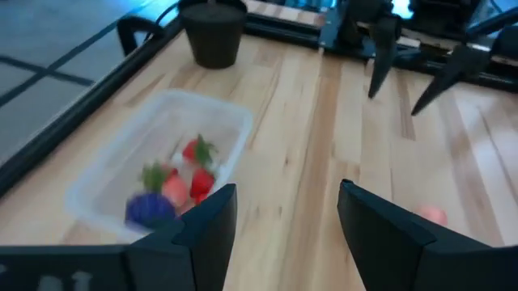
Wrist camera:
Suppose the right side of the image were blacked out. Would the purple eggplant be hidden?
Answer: no
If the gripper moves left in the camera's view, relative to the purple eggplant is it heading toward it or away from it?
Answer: toward it
